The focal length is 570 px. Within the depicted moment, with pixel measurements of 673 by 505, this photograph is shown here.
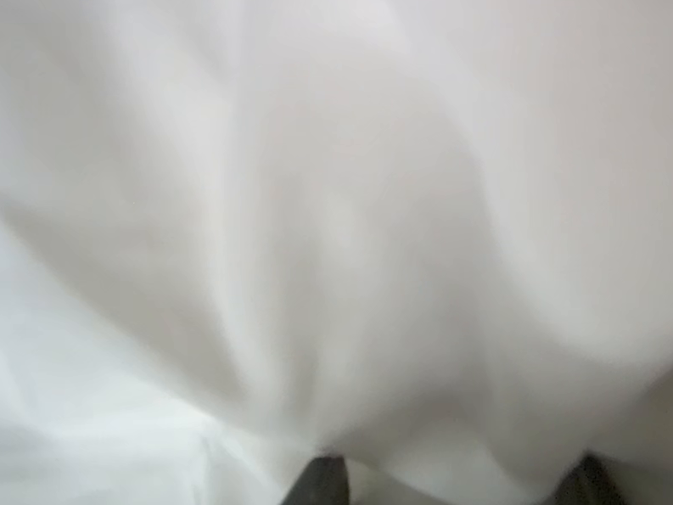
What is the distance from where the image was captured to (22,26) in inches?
4.43

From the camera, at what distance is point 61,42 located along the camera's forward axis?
0.110 meters

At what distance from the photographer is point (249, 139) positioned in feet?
0.331

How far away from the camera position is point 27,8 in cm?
11.1

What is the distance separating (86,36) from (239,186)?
0.123 feet

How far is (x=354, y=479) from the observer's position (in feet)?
0.365

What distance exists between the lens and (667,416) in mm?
87

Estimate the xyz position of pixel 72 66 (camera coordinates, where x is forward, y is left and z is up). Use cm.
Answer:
(11.0, 4.6, 3.2)

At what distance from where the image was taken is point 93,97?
0.110 m

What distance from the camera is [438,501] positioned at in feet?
0.349

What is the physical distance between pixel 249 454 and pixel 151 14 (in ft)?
0.252

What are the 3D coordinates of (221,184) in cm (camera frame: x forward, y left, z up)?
(10.5, 1.9, 1.2)

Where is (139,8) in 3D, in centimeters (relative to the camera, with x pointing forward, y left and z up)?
(10.2, 3.3, 4.0)

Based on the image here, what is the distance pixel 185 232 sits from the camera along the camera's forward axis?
0.362 ft
